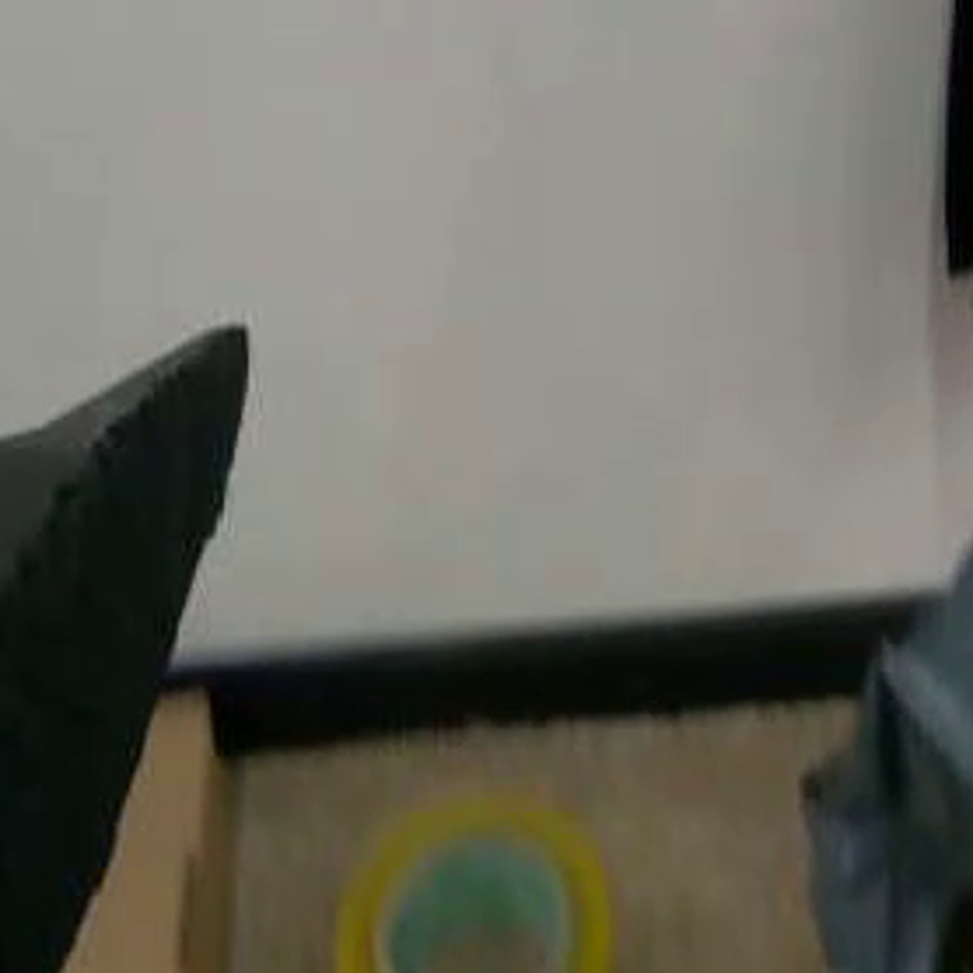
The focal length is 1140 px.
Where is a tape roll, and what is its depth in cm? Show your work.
Position in the image: (474, 922)
Opposite edges: (337, 957), (610, 957)
Size in pixels = 610 - 337 = 273 px
Actual size ~ 11.9 cm
Distance from the camera = focal length * actual size / size in pixels = 1140 * 11.9 / 273 = 49.7 cm
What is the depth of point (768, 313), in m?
0.558
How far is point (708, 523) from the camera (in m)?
0.600
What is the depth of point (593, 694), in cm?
62.8
